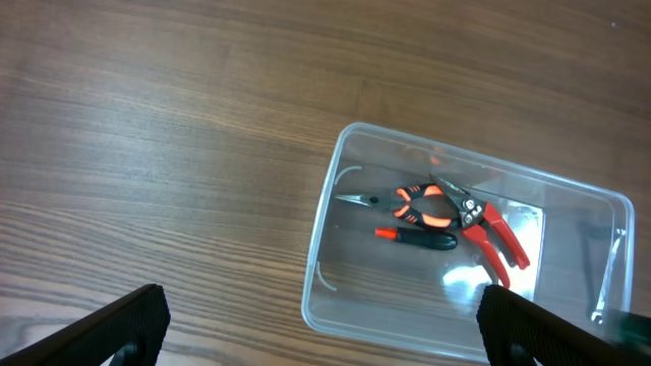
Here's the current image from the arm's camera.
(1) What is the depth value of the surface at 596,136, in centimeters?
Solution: approx. 45.0 cm
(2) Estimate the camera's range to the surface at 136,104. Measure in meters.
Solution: approx. 0.360 m
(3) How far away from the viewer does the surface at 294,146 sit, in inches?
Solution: approx. 15.1 in
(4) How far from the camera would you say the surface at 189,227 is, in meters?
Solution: approx. 0.355 m
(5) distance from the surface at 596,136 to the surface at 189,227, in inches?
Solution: approx. 21.3 in
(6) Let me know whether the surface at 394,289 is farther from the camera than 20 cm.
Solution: yep
